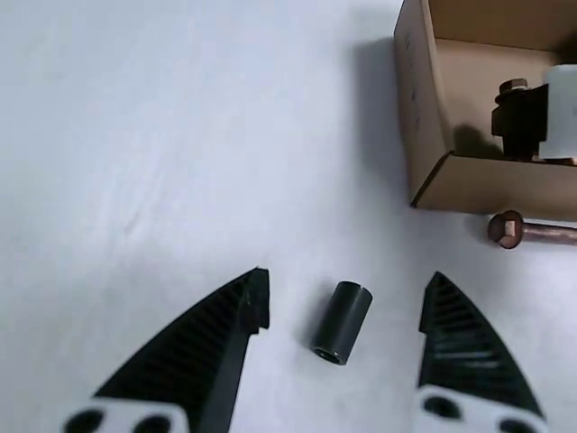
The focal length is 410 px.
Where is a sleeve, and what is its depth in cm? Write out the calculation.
Pixel: (343, 321)
Endpoints: (324, 314), (360, 330)
Apparent size = √((360 - 324)² + (330 - 314)²) = 39 px
Physical size ≈ 1.7 cm
Depth = focal length · physical size / apparent size = 410 · 1.7 / 39 = 17.9 cm
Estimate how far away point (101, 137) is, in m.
0.225
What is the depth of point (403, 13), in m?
0.274
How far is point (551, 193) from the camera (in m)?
0.211
